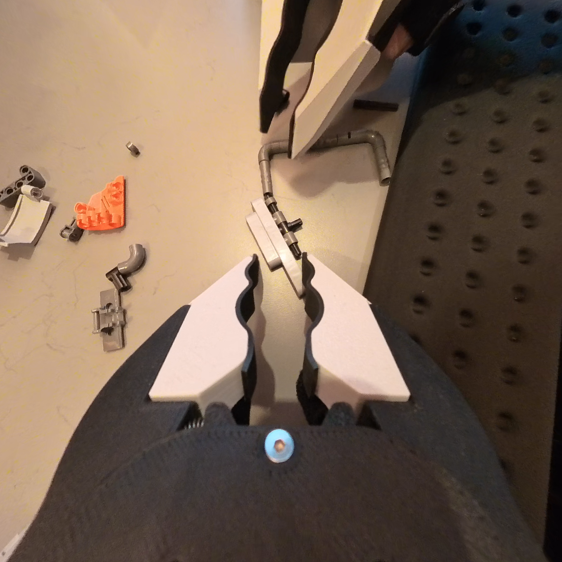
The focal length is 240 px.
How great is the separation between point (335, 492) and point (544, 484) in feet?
0.454

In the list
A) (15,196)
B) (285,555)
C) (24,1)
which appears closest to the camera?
(285,555)

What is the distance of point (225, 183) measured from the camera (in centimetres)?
16.8

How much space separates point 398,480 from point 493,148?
186mm

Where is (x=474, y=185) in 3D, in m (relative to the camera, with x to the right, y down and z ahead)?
(0.113, -0.056, 0.139)

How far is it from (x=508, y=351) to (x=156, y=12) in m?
0.355

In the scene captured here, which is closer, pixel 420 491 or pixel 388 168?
pixel 420 491

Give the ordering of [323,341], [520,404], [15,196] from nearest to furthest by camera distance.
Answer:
[323,341], [520,404], [15,196]

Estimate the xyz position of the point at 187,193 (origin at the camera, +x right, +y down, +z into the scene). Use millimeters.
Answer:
(-66, -62, 168)

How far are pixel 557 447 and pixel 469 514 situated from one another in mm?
139

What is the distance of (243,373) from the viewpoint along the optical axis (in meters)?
0.070

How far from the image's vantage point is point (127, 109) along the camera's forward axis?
184 mm

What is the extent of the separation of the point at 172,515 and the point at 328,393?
0.144 ft

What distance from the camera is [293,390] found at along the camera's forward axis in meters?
0.140

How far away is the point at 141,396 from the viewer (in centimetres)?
6.2

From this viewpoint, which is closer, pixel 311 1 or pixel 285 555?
pixel 285 555

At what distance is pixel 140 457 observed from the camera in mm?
48

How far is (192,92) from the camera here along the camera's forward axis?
0.605ft

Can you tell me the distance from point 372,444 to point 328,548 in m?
0.018

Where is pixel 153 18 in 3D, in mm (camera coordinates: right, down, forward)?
(-108, -223, 201)

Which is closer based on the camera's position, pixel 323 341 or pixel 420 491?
pixel 420 491

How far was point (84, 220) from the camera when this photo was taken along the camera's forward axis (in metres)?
0.154

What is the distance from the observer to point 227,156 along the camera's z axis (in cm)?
17.2
